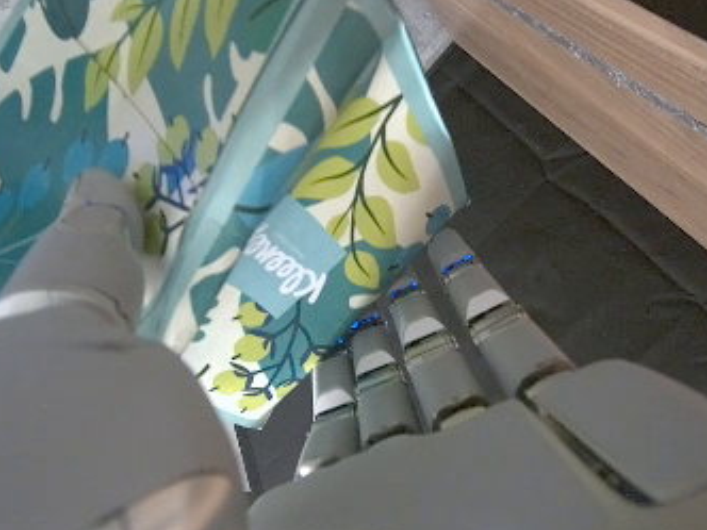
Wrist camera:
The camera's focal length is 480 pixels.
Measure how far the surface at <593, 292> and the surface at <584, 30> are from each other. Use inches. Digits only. 12.8
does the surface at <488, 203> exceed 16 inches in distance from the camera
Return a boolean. true
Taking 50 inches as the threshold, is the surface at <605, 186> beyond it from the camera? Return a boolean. false
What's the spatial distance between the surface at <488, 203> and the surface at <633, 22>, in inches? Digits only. 17.6
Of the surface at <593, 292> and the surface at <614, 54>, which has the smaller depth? surface at <614, 54>
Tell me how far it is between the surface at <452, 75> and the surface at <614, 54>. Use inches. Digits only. 22.1
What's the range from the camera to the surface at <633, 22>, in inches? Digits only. 14.4
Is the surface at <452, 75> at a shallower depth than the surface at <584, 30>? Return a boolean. false
